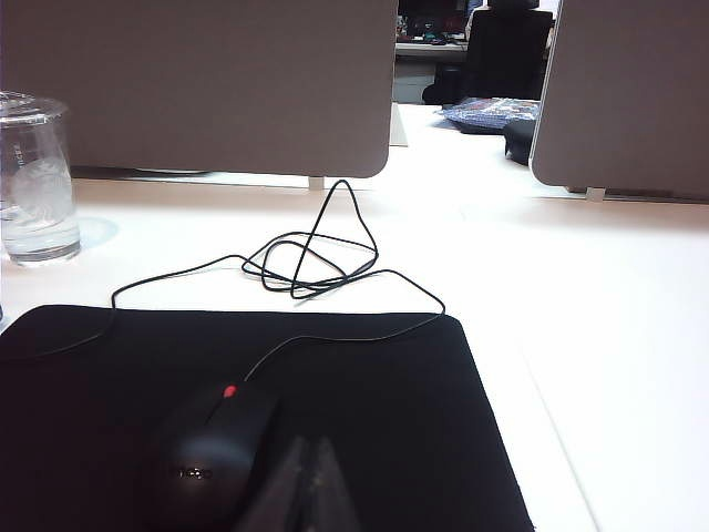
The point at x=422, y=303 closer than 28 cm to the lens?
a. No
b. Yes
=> a
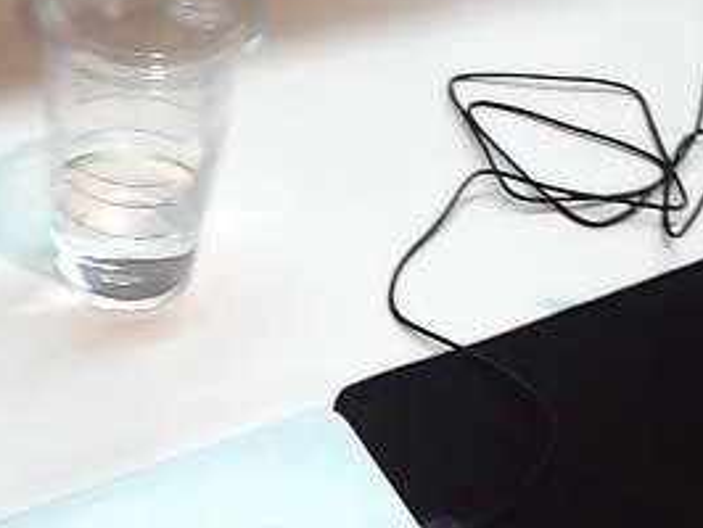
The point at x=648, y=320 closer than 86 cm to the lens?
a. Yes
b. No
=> a
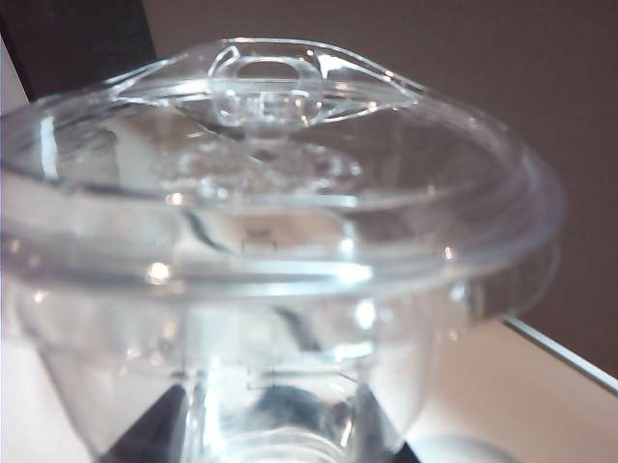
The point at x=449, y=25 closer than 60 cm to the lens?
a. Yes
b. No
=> a
